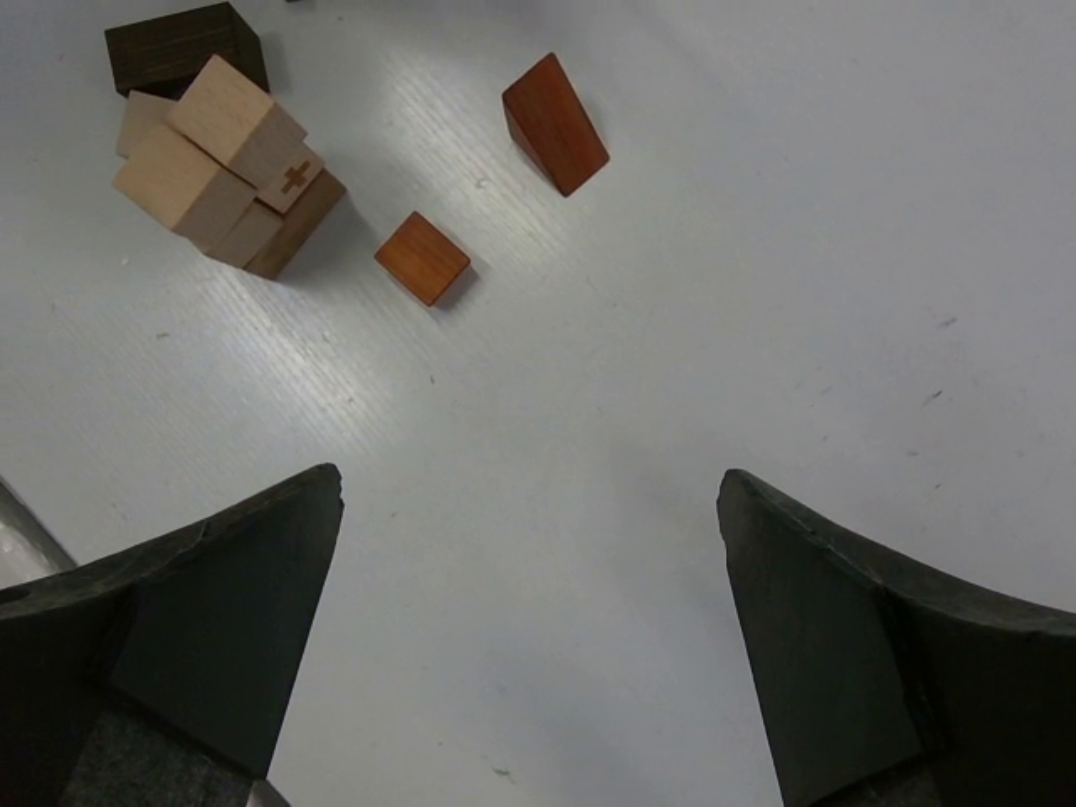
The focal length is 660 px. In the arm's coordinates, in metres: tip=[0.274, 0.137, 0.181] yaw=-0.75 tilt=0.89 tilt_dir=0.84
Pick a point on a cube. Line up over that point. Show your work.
Cube: pixel (177, 184)
Going straight down, the gripper lands at: (556, 443)
Error right in the image ≈ -0.134 m
Error up in the image ≈ 0.098 m
Image right, in the arm's axes = (cos(yaw), sin(yaw)) = (cos(-0.75), sin(-0.75)) = (0.732, -0.682)
Image up, in the arm's axes = (-sin(yaw), cos(yaw)) = (0.682, 0.732)
Move = error right × image right + error up × image up = -0.134 × (0.732, -0.682) + 0.098 × (0.682, 0.732) = (-0.031, 0.163) m
New position = tip + move = (0.274, 0.137) + (-0.031, 0.163) = (0.243, 0.300) m
Distance to move = √((-0.031)² + 0.163²) = 0.166 m
Lined up already (within 0.02 m)? 0.166 ≥ 0.02, so no
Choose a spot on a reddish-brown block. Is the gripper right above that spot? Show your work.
Reddish-brown block: pixel (550, 126)
Going straight down, the gripper lands at: (556, 443)
Error right in the image ≈ -0.002 m
Error up in the image ≈ 0.144 m
Image right, in the arm's axes = (cos(yaw), sin(yaw)) = (cos(-0.75), sin(-0.75)) = (0.732, -0.682)
Image up, in the arm's axes = (-sin(yaw), cos(yaw)) = (0.682, 0.732)
Move = error right × image right + error up × image up = -0.002 × (0.732, -0.682) + 0.144 × (0.682, 0.732) = (0.097, 0.107) m
New position = tip + move = (0.274, 0.137) + (0.097, 0.107) = (0.371, 0.244) m
Distance to move = √(0.097² + 0.107²) = 0.144 m
Lined up (within 0.02 m)? 0.144 ≥ 0.02, so no
